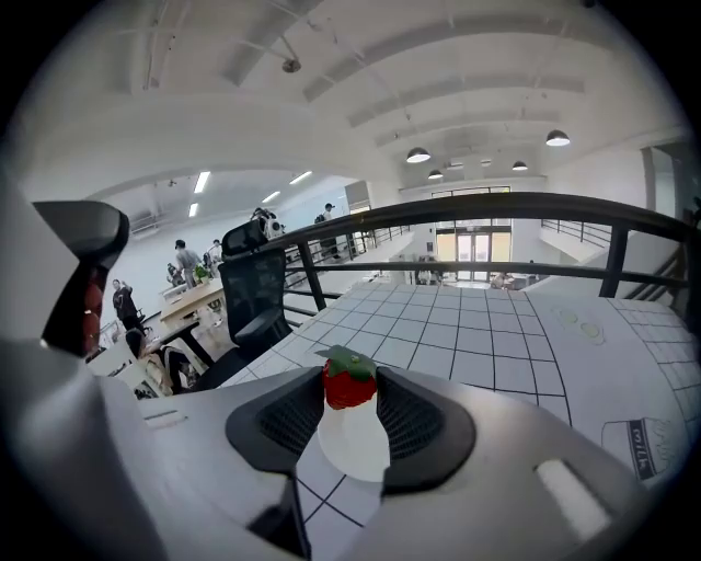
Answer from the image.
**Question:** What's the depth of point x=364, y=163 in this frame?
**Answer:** 158.4in.

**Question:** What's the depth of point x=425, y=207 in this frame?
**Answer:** 19.1in.

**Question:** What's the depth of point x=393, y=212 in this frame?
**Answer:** 21.7in.

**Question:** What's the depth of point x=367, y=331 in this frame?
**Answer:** 13.9in.

